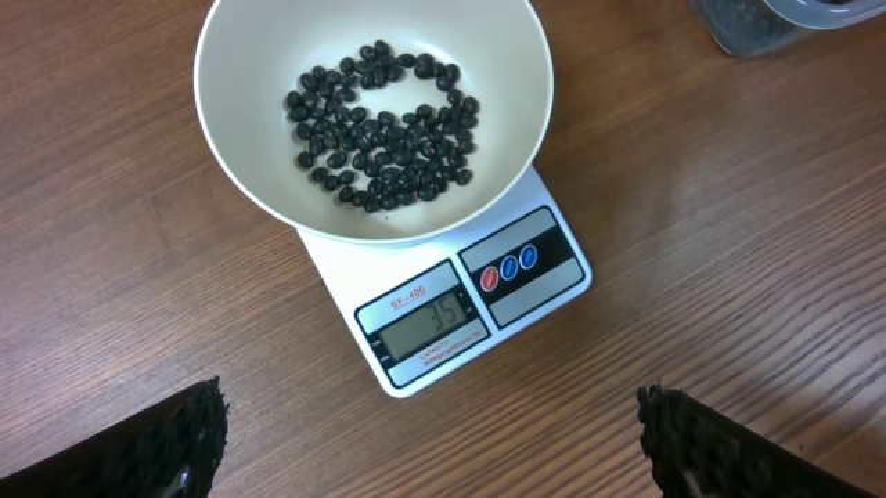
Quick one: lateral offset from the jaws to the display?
left: 7 mm
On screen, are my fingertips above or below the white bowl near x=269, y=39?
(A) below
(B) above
A
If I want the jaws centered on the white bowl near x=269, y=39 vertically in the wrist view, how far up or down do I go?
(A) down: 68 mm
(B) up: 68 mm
B
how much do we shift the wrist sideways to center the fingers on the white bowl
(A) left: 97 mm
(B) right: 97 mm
A
